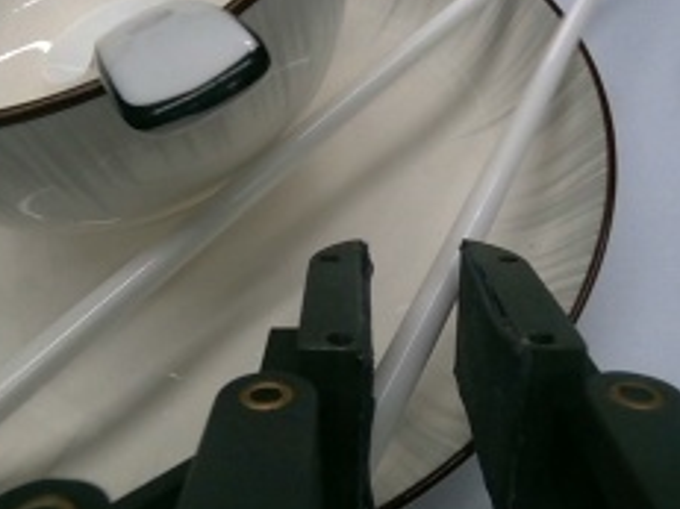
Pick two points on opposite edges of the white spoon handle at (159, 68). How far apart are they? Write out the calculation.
True size: about 1.7 cm
Opposite edges: (111, 93), (245, 26)
Size in the image = sqrt((245 - 111)^2 + (93 - 26)^2) = 150 px
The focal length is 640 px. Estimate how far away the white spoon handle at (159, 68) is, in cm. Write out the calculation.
Depth = focal length * true size / size in the image = 640 * 1.7 / 150 = 7.3 cm
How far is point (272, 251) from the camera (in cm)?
15.4
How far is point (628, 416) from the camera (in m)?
0.07
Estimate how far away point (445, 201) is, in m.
0.15
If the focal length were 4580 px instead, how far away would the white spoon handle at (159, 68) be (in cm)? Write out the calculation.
Depth = focal length * true size / size in the image = 4580 * 1.7 / 150 = 51.9 cm
